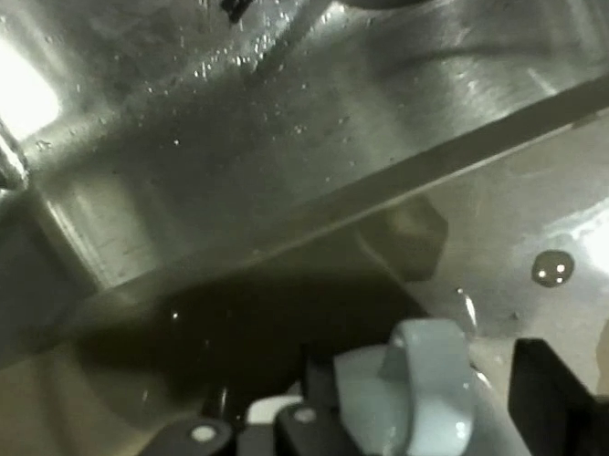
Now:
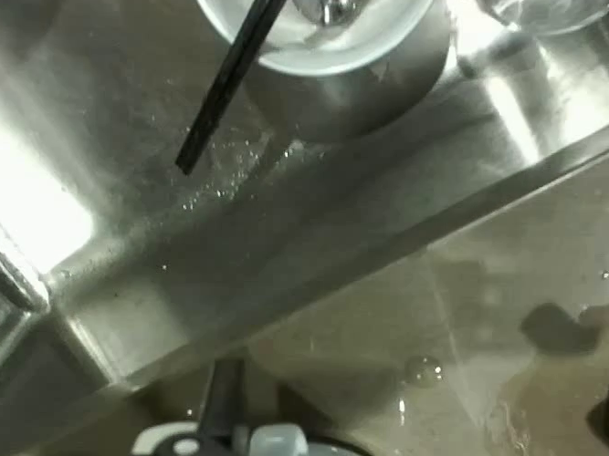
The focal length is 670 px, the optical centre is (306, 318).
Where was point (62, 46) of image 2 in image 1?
out of view
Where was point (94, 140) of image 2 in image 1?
out of view
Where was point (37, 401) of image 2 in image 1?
[24, 292]
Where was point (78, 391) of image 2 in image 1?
[63, 292]
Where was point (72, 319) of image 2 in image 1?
[51, 202]
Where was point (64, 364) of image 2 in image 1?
[47, 252]
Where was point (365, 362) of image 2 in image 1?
[487, 253]
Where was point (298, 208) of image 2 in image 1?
[330, 86]
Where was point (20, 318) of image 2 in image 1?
out of view
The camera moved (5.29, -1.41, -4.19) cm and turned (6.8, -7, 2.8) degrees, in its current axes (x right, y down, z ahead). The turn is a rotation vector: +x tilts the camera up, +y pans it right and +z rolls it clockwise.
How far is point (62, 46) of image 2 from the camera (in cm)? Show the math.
In image 1: out of view, so can't triangulate
Depth ~ 36.0 cm
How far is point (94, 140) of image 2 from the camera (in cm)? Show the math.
In image 1: out of view, so can't triangulate
Depth ~ 37.9 cm
